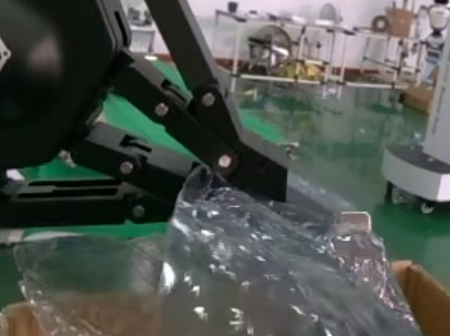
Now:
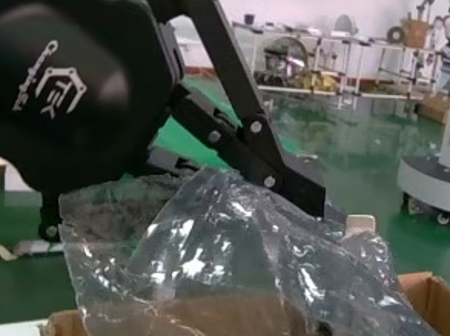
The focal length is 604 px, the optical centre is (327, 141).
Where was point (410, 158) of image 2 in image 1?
[395, 148]
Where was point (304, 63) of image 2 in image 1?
[289, 52]
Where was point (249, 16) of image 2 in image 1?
[232, 3]
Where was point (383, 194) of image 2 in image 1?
[367, 183]
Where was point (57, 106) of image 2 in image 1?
out of view
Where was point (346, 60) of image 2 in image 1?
[330, 49]
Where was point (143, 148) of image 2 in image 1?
[81, 122]
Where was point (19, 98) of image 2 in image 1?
out of view
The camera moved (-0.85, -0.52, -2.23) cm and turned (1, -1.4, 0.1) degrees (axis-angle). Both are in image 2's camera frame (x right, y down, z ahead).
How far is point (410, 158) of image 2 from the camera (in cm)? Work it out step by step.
In image 1: (395, 148)
Lens distortion: small
With the camera's turn undone = (395, 148) rotated by (-1, 1.4, -0.1) degrees = (410, 158)
Disparity in x = 410 - 410 = 0 px, too small to triangulate
Estimated depth ≈ 354.5 cm
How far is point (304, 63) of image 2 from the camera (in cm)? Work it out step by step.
In image 1: (289, 52)
Lens distortion: small
With the camera's turn undone = (289, 52) rotated by (-1, 1.4, -0.1) degrees = (304, 63)
Disparity in x = 304 - 304 = 0 px, too small to triangulate
Estimated depth ≈ 613.3 cm
